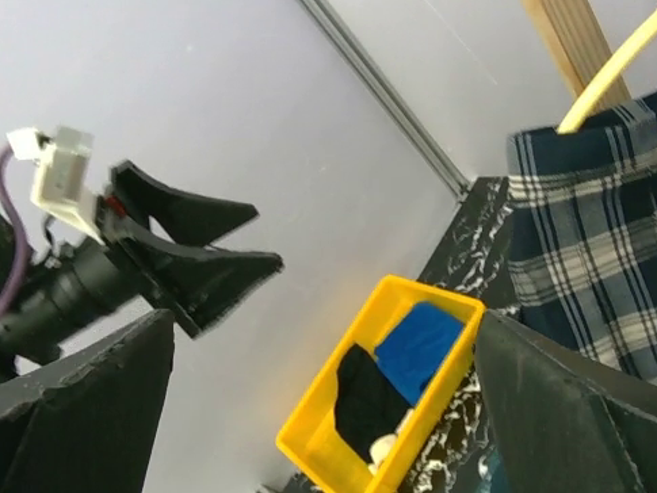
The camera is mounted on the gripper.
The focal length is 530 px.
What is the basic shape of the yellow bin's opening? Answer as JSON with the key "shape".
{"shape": "rectangle"}

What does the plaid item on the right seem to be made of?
Woven fabric

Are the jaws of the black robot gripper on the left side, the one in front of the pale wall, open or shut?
The jaws of that gripper are open.

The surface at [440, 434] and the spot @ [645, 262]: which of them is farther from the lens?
Farther: the surface at [440, 434]

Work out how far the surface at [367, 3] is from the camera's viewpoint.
It's 86 centimetres away.

